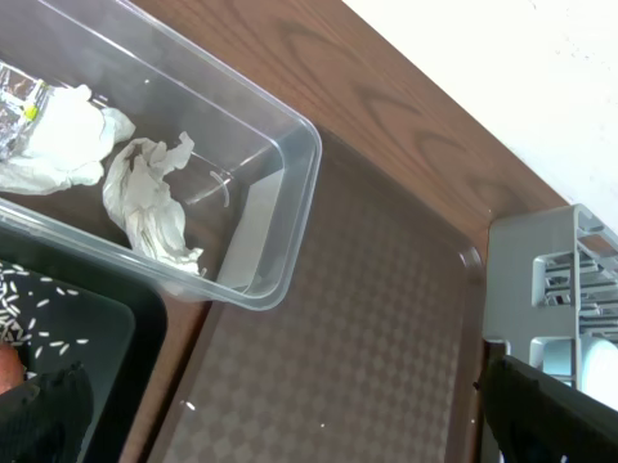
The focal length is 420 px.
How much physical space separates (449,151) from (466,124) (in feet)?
0.22

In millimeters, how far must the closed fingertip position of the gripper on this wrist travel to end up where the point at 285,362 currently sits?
251

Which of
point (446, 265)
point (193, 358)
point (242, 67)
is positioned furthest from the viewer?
point (446, 265)

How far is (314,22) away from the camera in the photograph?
1.479 ft

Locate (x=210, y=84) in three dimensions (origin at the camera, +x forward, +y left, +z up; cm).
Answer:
(25.9, 6.2, 9.3)

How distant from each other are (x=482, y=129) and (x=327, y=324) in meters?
0.39

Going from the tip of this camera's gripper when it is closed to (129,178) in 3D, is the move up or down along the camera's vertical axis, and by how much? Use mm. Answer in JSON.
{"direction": "up", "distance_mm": 69}

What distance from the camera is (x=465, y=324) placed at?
0.48 m

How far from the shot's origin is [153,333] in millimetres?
266

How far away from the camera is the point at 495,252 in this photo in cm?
53.1

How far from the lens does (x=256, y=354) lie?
0.32 metres

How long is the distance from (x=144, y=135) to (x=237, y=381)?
7.68 inches

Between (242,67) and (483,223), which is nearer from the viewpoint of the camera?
(242,67)

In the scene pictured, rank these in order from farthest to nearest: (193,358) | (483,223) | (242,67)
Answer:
(483,223)
(242,67)
(193,358)

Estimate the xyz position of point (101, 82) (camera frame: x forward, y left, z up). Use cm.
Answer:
(27.6, 14.2, 10.2)

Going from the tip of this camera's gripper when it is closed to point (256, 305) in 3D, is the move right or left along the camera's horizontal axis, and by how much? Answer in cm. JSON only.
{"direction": "left", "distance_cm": 2.2}

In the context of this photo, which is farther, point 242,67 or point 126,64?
point 242,67

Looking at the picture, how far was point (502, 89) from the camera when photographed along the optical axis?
0.54m

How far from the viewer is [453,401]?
17.26 inches

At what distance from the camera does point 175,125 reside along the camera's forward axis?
298mm

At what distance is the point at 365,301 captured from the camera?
1.315ft

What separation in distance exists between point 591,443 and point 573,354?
0.41m

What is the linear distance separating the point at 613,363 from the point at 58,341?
52.6cm

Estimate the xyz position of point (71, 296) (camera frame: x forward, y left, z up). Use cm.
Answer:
(25.5, 15.0, -4.1)

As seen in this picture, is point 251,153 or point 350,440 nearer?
point 251,153

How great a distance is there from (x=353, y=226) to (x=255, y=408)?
0.624 ft

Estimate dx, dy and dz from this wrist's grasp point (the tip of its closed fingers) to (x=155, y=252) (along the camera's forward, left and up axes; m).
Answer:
(0.180, 0.097, 0.020)
